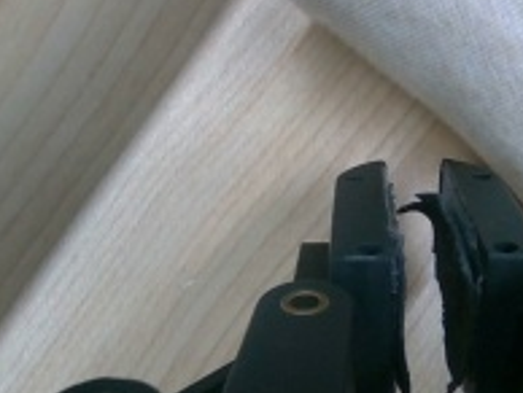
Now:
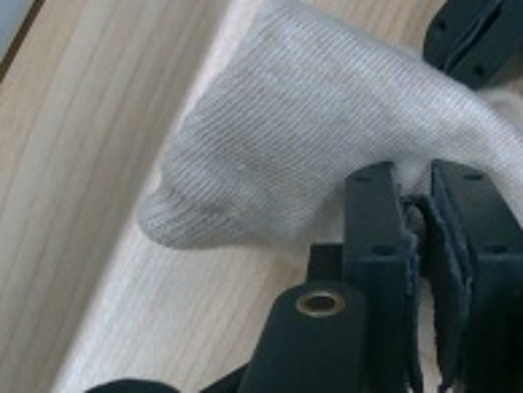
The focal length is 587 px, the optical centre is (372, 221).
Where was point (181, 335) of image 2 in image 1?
[310, 96]
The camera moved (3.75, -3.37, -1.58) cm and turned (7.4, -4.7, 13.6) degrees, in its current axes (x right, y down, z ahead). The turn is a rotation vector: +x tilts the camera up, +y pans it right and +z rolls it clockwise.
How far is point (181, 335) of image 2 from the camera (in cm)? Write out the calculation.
Match in image 1: (310, 96)
Lens distortion: small
With the camera's turn undone = (310, 96) rotated by (-7.4, 4.7, -13.6) degrees = (341, 185)
Shift in x = 341 - 181 = 160 px
Pixels from centre = 341 - 372 = -31 px
Depth = (focal length × move right - pixels from centre × move ahead) / shift = (587 × 3.75 - (-31) × (-1.58)) / 160 = (2201.25 - 48.98) / 160 = 2152.27 / 160 = 13.5 cm
